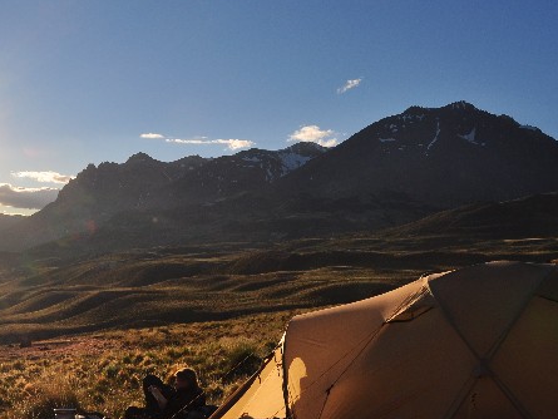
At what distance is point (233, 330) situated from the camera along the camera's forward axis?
104 ft

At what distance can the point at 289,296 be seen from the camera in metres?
58.3

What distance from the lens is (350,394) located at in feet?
25.4

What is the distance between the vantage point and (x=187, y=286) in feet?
256

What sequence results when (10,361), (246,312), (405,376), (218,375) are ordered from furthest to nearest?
(246,312) > (10,361) > (218,375) > (405,376)

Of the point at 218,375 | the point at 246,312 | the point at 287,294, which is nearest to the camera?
the point at 218,375

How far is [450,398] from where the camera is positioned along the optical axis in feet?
23.3

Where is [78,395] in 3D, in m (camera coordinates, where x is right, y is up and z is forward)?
(-4.54, -4.23, 13.39)

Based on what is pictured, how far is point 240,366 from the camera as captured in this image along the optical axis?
16270mm

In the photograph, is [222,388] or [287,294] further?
[287,294]

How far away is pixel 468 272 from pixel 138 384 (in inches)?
411

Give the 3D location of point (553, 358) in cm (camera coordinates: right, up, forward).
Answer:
(319, -175, 729)

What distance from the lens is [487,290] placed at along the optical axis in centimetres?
797

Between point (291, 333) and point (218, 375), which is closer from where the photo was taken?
point (291, 333)

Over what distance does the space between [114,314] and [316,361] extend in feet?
183

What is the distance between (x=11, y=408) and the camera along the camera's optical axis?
1337cm

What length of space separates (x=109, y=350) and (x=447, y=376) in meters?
24.6

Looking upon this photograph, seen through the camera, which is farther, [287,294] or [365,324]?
[287,294]

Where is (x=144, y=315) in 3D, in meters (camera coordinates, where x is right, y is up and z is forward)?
(-13.01, -10.32, 57.99)

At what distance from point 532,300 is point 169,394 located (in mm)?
6990

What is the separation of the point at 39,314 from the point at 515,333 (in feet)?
230

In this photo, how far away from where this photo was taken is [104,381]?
16.5 metres

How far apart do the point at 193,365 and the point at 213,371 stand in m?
1.45
